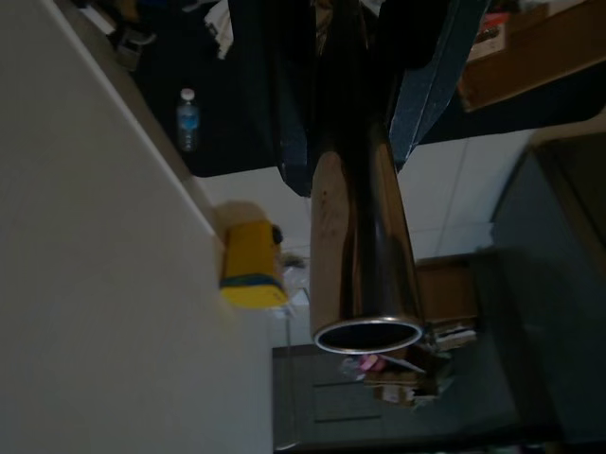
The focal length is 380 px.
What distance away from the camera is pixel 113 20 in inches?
29.85

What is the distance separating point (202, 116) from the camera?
0.972 metres

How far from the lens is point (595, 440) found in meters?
0.956

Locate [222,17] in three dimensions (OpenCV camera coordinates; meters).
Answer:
(-0.152, -0.437, 0.738)

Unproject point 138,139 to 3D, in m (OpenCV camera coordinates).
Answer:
(-0.392, -0.233, 0.904)

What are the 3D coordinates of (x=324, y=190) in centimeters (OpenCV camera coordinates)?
(0.4, -0.8, 6.5)

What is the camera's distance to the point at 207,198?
127.3cm

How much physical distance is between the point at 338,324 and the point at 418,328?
14 millimetres

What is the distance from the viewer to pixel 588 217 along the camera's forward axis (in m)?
0.976

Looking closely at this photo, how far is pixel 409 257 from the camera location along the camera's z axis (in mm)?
63

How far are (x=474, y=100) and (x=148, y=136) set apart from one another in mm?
777

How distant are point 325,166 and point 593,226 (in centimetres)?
117.8

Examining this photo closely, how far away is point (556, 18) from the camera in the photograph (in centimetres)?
77.5

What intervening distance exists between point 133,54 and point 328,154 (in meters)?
0.921

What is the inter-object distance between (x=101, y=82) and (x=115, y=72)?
0.161 ft

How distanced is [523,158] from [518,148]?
0.185 feet

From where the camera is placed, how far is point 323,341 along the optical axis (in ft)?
0.228

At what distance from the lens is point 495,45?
81.8 cm
